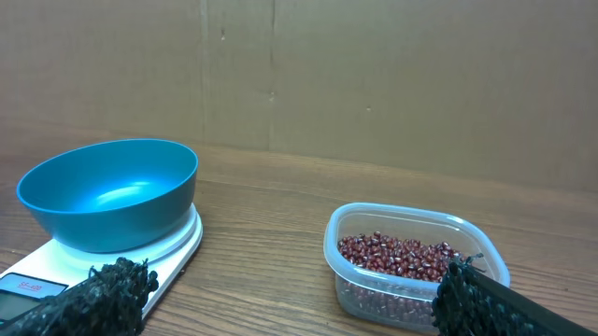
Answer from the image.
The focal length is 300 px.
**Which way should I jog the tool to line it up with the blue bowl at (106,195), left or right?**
It's left for the blue bowl at (106,195).

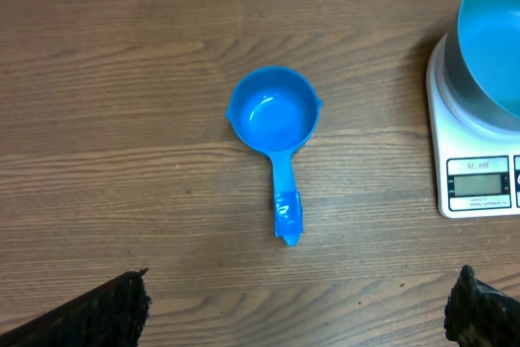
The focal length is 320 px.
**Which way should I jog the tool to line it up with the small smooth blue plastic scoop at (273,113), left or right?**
It's left for the small smooth blue plastic scoop at (273,113).

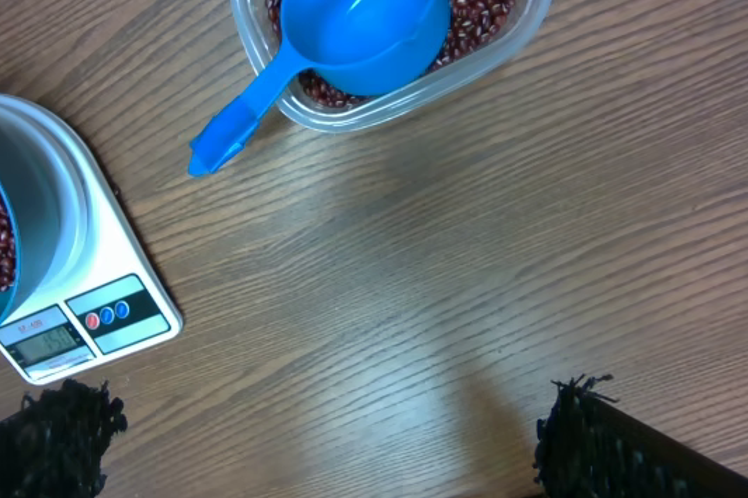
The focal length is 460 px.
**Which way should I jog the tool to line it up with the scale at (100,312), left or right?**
It's left for the scale at (100,312).

